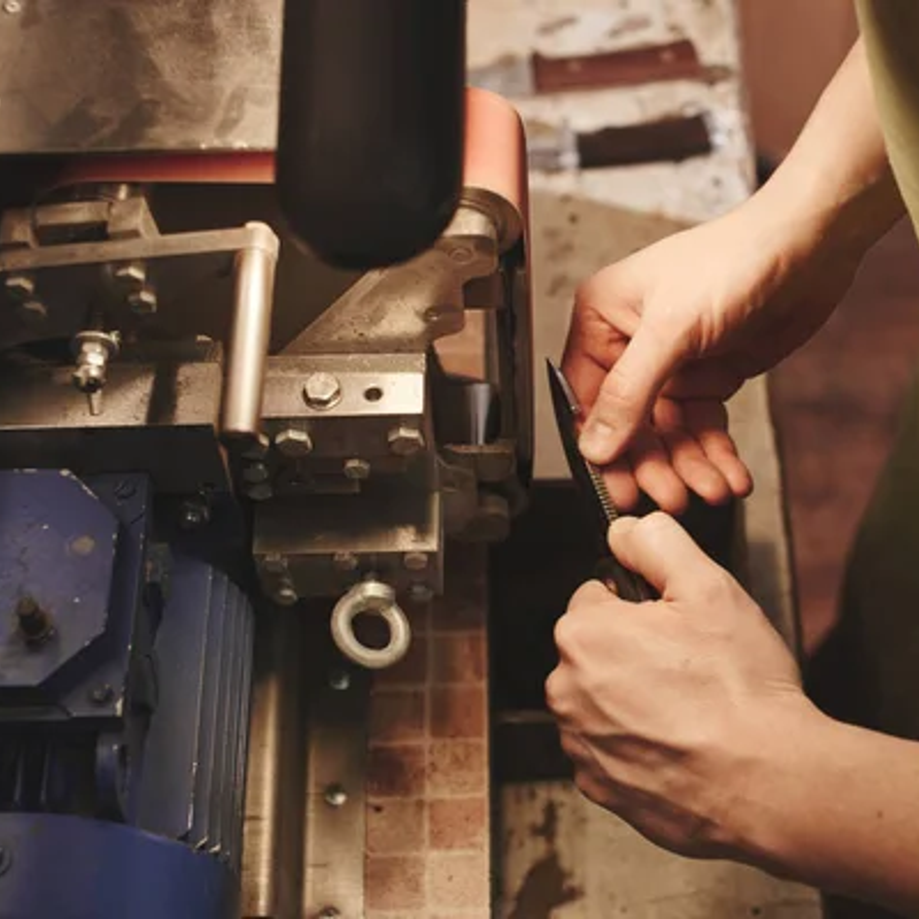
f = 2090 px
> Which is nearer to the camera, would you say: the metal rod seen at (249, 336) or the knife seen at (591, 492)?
Pretty sure it's the metal rod.
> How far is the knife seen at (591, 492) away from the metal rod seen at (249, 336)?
About 0.228 meters.
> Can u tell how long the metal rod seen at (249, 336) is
Looks like 0.084 meters.
